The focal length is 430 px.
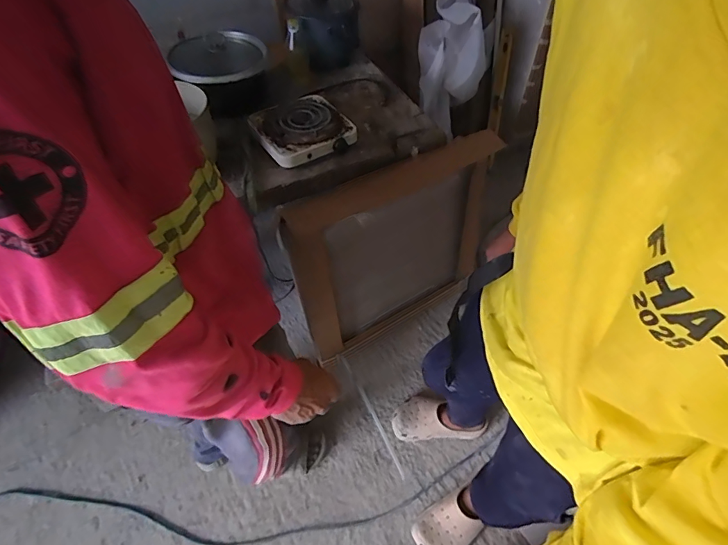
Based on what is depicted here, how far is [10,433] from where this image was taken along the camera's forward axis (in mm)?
1265

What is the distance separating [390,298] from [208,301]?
2.920ft

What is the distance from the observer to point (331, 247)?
107.8cm

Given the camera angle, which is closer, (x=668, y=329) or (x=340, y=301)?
(x=668, y=329)

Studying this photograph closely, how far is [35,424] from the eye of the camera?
1.283 m

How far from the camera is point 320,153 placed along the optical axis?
0.987m

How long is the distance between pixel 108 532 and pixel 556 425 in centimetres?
113.5

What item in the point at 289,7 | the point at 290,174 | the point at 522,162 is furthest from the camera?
the point at 522,162

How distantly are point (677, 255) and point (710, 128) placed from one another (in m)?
0.059

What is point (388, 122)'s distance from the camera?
1103mm

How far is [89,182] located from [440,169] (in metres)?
0.893

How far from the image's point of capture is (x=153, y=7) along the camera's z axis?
3.975 ft

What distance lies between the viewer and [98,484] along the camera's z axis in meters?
1.192

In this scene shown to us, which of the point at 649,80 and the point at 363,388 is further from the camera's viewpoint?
the point at 363,388

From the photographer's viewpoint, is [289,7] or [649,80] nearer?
[649,80]

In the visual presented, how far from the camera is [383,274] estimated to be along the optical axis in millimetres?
1284

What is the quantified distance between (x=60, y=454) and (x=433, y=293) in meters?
1.135

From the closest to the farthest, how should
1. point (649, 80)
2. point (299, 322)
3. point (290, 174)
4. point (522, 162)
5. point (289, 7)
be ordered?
1. point (649, 80)
2. point (290, 174)
3. point (289, 7)
4. point (299, 322)
5. point (522, 162)

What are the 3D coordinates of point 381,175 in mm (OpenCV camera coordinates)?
(45, -241, 1045)

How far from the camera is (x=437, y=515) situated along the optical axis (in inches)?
42.40

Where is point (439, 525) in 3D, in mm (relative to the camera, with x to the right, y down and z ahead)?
(182, 594, 1067)

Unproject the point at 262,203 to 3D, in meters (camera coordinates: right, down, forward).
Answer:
(-0.221, -0.155, 0.951)

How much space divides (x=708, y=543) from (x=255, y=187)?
87.6cm
